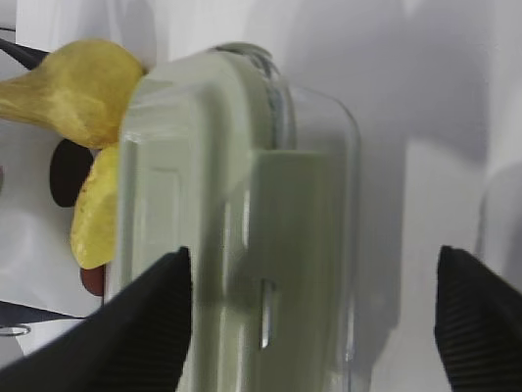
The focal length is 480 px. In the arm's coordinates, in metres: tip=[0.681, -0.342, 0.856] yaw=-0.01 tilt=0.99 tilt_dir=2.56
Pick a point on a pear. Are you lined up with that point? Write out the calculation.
Pear: pixel (76, 94)
Where the gripper would land if lowered vertically: (428, 263)
Error right in the picture ≈ -0.242 m
Error up in the picture ≈ 0.090 m
Picture right, in the arm's axes = (cos(yaw), sin(yaw)) = (cos(-0.01), sin(-0.01)) = (1.000, -0.010)
Picture up, in the arm's axes = (-sin(yaw), cos(yaw)) = (0.010, 1.000)
Move = error right × picture right + error up × picture up = -0.242 × (1.000, -0.010) + 0.090 × (0.010, 1.000) = (-0.241, 0.092) m
New position = tip + move = (0.681, -0.342) + (-0.241, 0.092) = (0.440, -0.250) m
Length of the move = √((-0.241)² + 0.092²) = 0.258 m
Lined up (within 0.02 m)? 0.258 ≥ 0.02, so no
